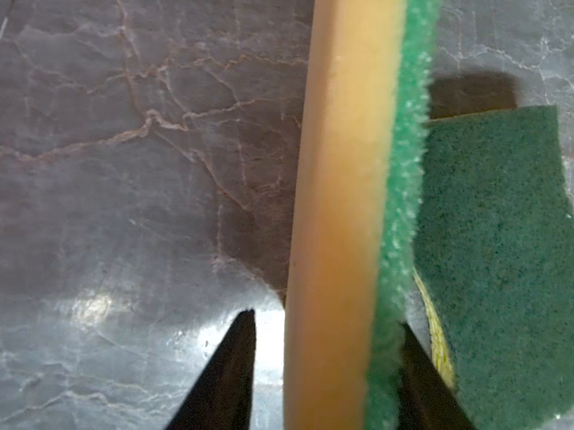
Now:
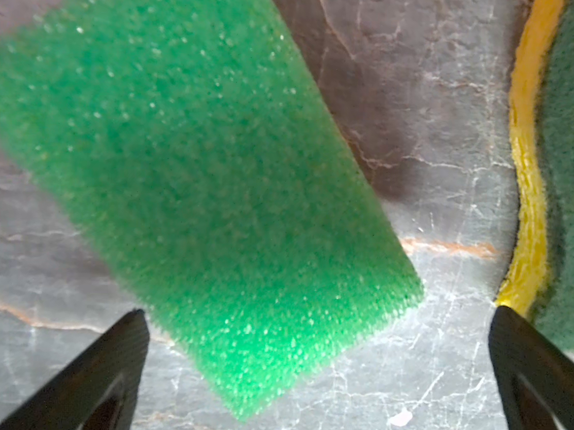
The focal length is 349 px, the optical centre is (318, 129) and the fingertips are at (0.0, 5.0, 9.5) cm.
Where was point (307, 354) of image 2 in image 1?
out of view
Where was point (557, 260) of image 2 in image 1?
[453, 356]
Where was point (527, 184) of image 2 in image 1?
[420, 285]
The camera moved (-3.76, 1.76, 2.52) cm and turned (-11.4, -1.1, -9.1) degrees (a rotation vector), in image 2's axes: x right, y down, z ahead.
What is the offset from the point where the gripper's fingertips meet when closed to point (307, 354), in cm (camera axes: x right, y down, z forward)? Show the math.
Match in image 1: out of view, so can't triangulate
Depth ≈ 10.0 cm
Right of the camera ≈ -0.3 cm
Down from the camera ≈ 6.1 cm
From the fingertips = (right, down, depth) − fingertips = (-0.3, 6.1, 10.0) − (0.0, 5.0, 9.5) = (-0.3, 1.1, 0.5) cm
Would the fingertips close on that exact spot? maybe
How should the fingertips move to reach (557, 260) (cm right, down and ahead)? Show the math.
Match in image 1: (453, 356)
Lens distortion: small
Without the rotation = (453, 356) rotated by (11.4, 1.1, 9.1) degrees = (417, 285)
Shift in x = 417 − 557 = -140 px
Pixels from centre = 417 − 318 = 99 px
Depth = (focal length × move right − pixels from centre × move ahead) / shift = (349 × (-3.76) − 99 × 2.52) / (-140) = (-1312.24 − 249.48) / (-140) = -1561.72 / (-140) = 11.2 cm
Right of the camera ≈ 7.7 cm
Down from the camera ≈ 3.9 cm
From the fingertips = (right, down, depth) − fingertips = (7.7, 3.9, 11.2) − (0.0, 5.0, 9.5) = (7.7, -1.1, 1.7) cm
Would the fingertips close on that exact spot? no
